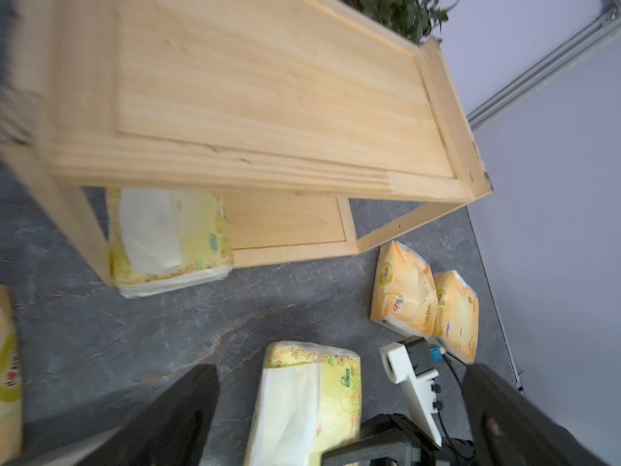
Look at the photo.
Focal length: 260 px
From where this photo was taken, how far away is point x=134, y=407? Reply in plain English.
Looking through the camera, point x=134, y=407 is about 25.9 centimetres away.

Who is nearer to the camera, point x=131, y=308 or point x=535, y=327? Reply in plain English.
Out of point x=131, y=308 and point x=535, y=327, closest to the camera is point x=131, y=308.

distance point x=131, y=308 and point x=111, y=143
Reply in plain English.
Between point x=131, y=308 and point x=111, y=143, the distance is 21.8 centimetres.

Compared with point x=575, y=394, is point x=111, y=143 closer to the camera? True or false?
true

